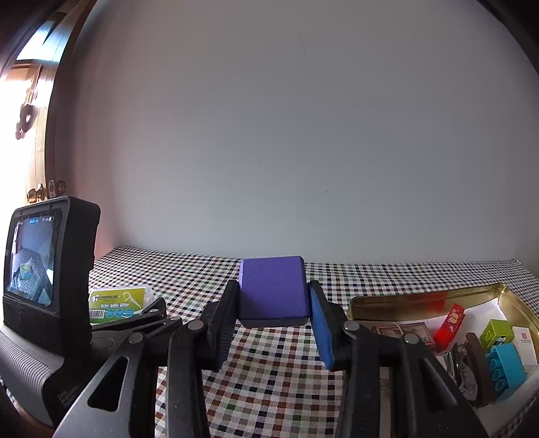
Q: Test: the purple block width greater than 0.02 meters?
A: yes
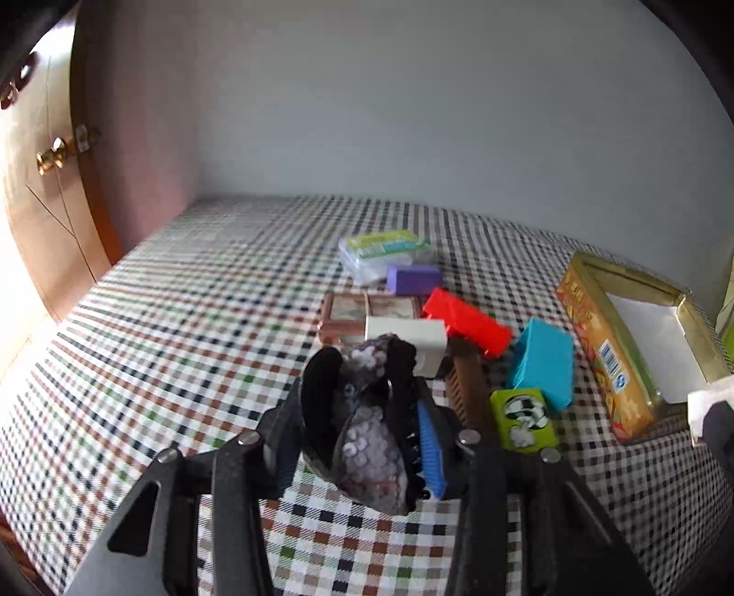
Q: Test: the purple cube width greater than 0.01 meters?
A: yes
